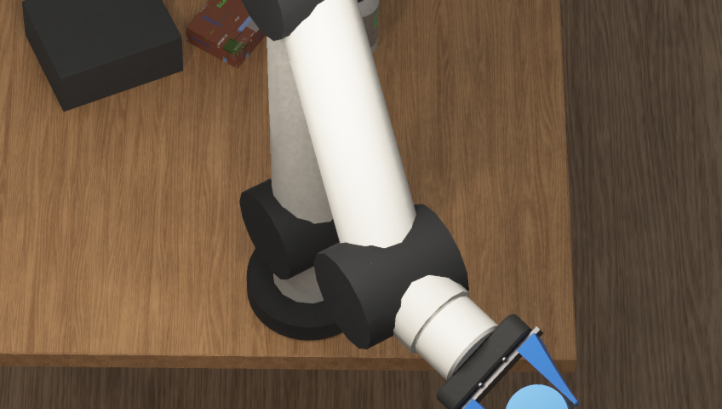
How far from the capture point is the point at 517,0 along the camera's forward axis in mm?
3805

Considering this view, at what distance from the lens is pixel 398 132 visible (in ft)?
12.100

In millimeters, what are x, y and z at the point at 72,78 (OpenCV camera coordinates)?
(-334, -146, 3651)

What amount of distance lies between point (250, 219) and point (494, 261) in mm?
316

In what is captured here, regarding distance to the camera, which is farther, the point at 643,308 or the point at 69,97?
the point at 643,308

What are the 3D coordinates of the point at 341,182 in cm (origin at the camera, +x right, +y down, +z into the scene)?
(-1.9, -2.1, 309.1)

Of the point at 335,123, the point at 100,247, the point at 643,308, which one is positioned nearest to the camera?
the point at 335,123

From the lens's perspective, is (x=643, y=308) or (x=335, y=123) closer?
(x=335, y=123)

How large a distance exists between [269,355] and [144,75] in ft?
1.331

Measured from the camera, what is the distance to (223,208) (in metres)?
3.621

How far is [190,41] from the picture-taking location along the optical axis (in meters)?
3.752

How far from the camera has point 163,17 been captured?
12.122 ft

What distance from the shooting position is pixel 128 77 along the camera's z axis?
369.5 cm

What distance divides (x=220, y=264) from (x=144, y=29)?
1.011 feet

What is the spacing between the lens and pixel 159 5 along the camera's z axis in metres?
3.705

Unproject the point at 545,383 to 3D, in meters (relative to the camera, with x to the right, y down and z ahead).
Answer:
(0.258, 0.249, 4.398)

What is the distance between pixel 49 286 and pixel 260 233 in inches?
11.13

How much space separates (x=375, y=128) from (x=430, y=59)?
674 mm

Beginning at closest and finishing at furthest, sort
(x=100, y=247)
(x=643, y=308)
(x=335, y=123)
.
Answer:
1. (x=335, y=123)
2. (x=100, y=247)
3. (x=643, y=308)

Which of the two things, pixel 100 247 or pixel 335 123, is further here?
pixel 100 247

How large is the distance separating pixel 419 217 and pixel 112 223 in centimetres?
59.9

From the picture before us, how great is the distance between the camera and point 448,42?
3766 millimetres

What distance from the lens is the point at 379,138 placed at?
309.0 cm
